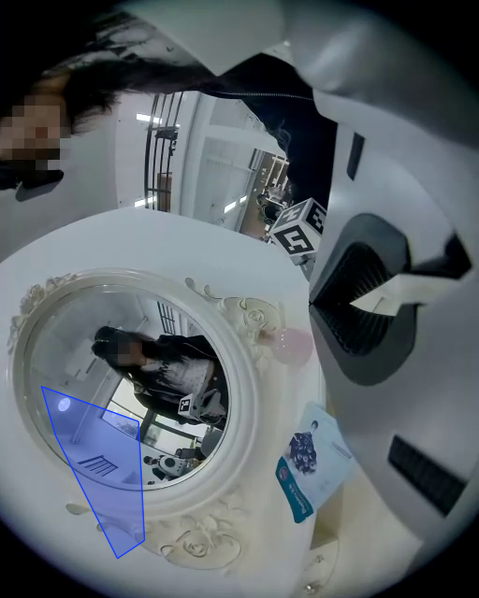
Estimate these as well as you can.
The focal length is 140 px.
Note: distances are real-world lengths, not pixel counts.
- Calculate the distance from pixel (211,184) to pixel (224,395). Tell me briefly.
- Looks like 386.2cm.
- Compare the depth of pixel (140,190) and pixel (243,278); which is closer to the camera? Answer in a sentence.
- Pretty sure it's pixel (243,278).
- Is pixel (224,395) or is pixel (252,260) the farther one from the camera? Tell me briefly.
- Pixel (252,260), I'd say.
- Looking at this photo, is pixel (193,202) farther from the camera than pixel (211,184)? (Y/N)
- N.
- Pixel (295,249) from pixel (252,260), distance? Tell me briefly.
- Around 40.5cm, point to point.
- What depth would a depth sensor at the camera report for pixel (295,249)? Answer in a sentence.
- It's about 22.1cm away.
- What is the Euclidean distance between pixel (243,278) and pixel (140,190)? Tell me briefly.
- About 548.6cm.
